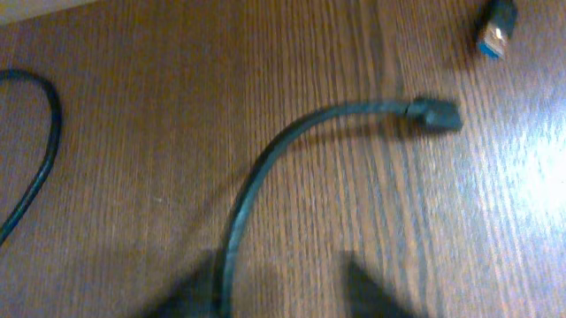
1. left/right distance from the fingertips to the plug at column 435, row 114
right 7.5cm
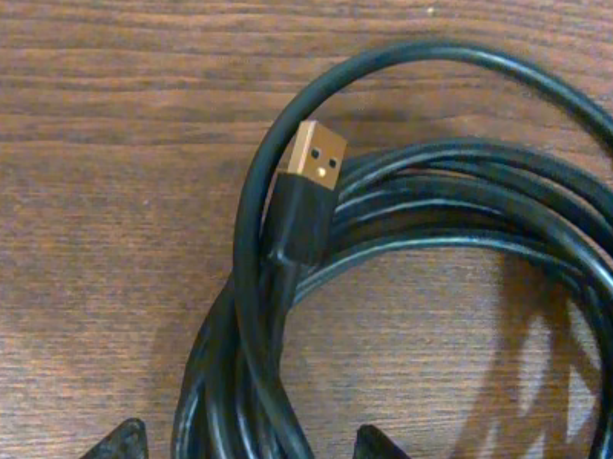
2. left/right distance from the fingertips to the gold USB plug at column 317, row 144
right 1.4cm
